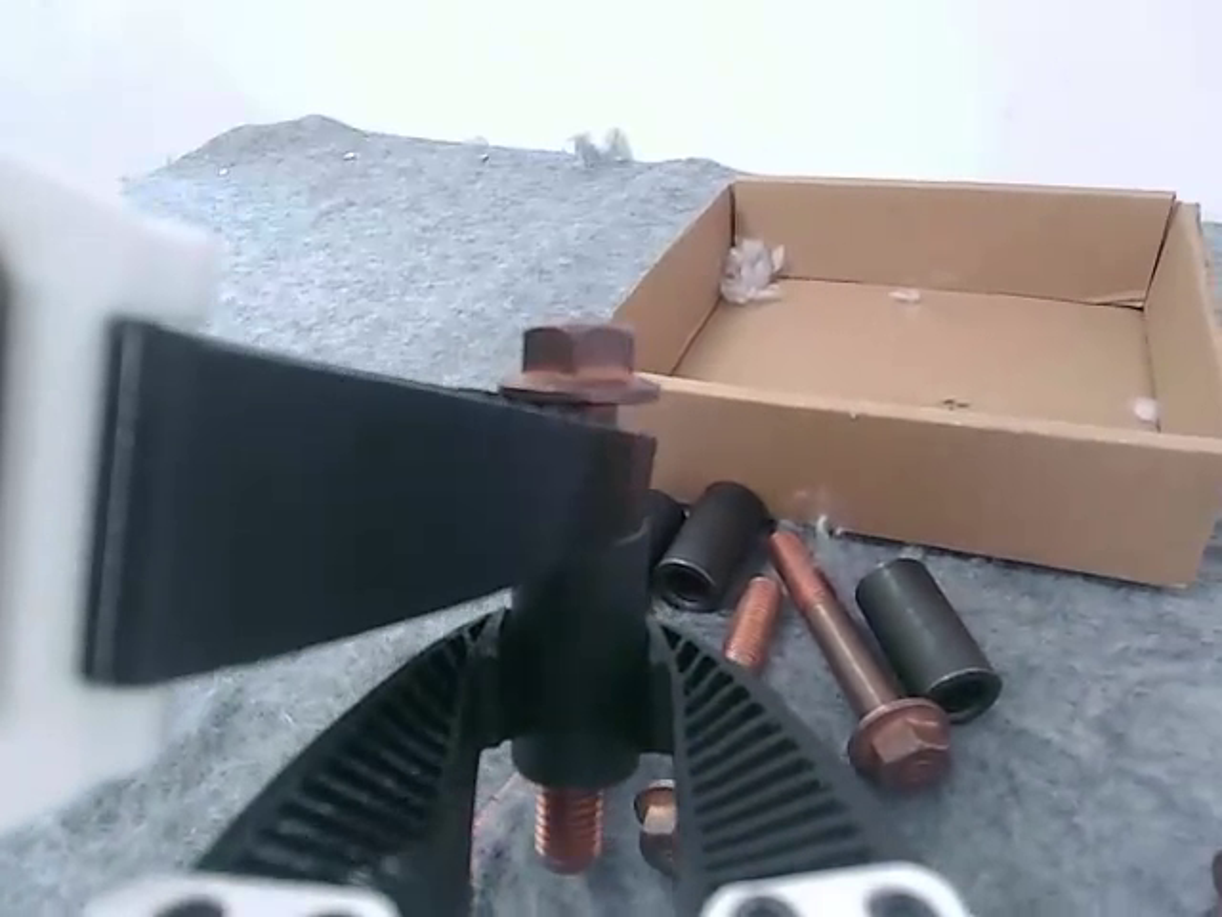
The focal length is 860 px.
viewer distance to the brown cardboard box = 19.2 cm
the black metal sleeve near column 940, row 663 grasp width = 1.8 cm
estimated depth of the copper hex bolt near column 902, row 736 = 16.8 cm
